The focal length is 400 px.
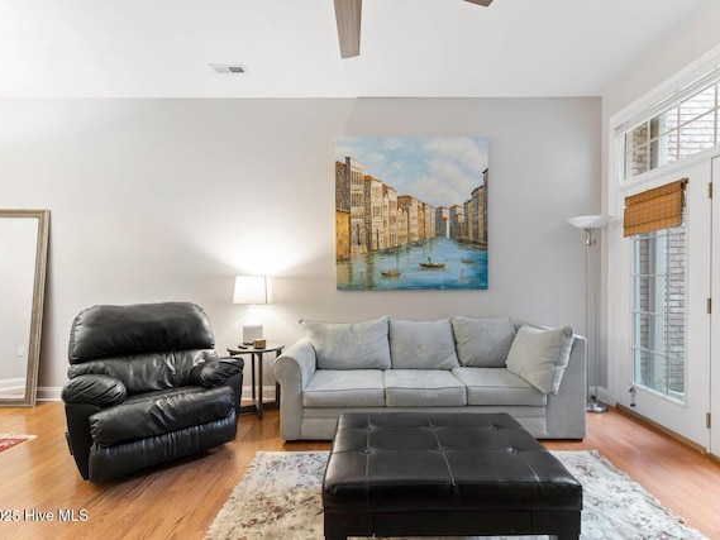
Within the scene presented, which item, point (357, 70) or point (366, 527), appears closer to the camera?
point (366, 527)

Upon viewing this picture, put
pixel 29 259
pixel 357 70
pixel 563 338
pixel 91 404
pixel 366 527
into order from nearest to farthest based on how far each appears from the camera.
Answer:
pixel 366 527, pixel 91 404, pixel 563 338, pixel 357 70, pixel 29 259

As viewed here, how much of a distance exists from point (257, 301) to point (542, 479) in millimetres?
2675

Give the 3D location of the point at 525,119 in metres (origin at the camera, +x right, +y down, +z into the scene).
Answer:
(1.64, -1.49, 3.85)

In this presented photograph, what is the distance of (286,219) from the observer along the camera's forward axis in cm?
395

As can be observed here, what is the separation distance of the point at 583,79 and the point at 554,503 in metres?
3.49

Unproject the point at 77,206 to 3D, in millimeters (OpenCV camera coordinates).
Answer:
(-2770, -622, 4034)

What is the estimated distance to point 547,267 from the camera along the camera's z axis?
3.84 meters

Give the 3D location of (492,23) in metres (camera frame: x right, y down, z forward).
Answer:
(0.92, -1.71, 2.71)

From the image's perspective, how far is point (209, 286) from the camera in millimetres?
3991

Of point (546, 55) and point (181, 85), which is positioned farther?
point (181, 85)

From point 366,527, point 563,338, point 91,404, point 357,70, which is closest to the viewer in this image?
point 366,527

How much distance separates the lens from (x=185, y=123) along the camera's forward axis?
13.1 ft

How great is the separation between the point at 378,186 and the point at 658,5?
7.91 ft

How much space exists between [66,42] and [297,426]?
3361 millimetres

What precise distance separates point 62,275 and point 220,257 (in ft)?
5.11

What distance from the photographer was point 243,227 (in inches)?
156

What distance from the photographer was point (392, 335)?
3.57 metres

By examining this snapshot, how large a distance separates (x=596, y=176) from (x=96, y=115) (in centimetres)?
494

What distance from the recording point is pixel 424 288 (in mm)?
3864

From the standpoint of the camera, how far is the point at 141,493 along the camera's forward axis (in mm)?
2329

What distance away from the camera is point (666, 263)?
3.03 meters

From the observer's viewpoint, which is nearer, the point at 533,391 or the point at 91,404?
the point at 91,404
